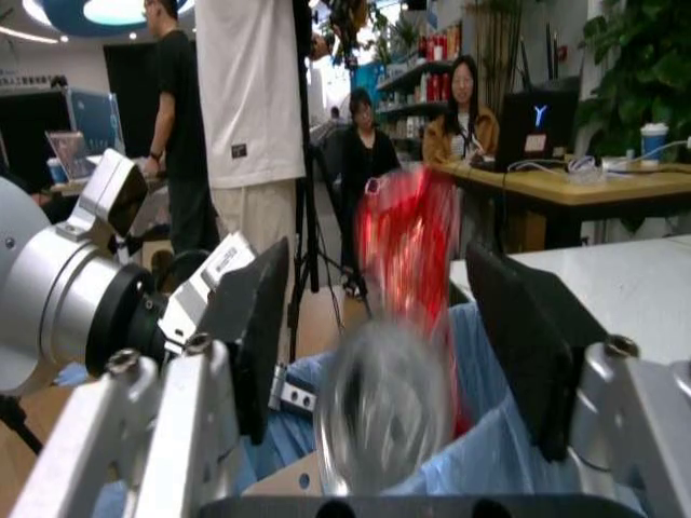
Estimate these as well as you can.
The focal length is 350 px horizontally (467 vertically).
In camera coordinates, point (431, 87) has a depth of 264.4 centimetres.
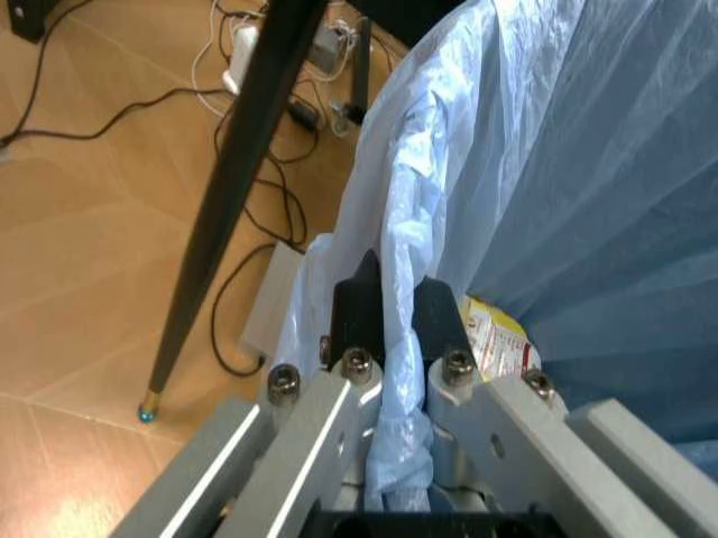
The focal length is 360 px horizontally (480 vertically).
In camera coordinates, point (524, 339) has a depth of 23.6 centimetres.
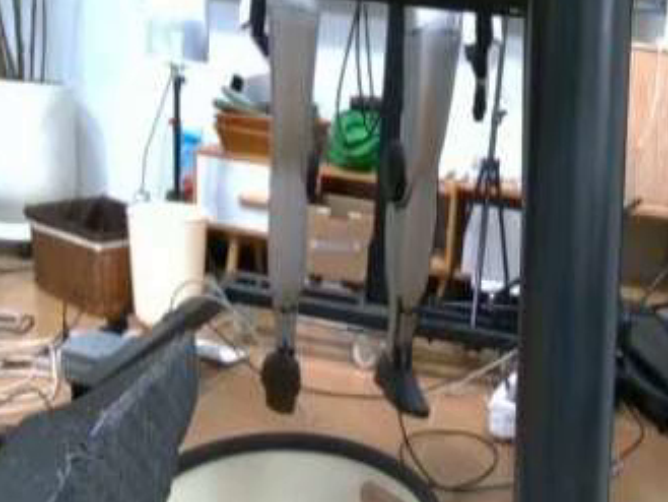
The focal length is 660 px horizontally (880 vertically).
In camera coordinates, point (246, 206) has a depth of 248.8 centimetres.
